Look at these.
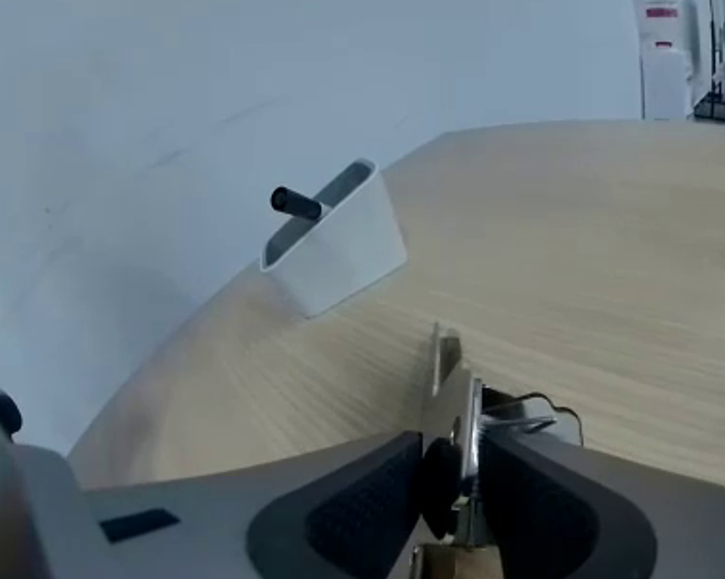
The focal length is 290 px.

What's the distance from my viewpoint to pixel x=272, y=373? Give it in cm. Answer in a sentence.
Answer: Its depth is about 24 cm.
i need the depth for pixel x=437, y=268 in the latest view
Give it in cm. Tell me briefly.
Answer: Somewhere near 24 cm.
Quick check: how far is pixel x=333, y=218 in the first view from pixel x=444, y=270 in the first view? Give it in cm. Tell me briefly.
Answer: 10 cm or so.
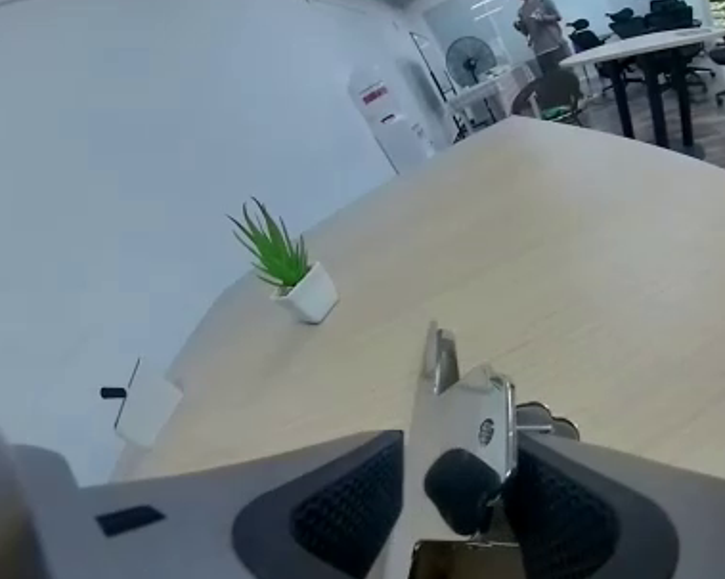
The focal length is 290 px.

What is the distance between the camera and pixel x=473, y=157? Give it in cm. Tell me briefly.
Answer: Around 44 cm.
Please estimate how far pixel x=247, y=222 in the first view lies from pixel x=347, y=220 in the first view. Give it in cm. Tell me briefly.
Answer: Roughly 47 cm in a straight line.
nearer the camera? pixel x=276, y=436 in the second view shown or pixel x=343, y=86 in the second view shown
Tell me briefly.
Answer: Closer: pixel x=276, y=436 in the second view shown
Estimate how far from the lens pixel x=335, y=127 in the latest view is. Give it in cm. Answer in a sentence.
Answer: It's about 183 cm away.
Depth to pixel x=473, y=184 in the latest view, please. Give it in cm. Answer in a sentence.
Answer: That's 35 cm.
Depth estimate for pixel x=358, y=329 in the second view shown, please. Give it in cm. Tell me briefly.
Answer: Roughly 25 cm.
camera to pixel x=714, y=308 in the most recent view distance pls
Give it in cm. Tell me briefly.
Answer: Maybe 7 cm.
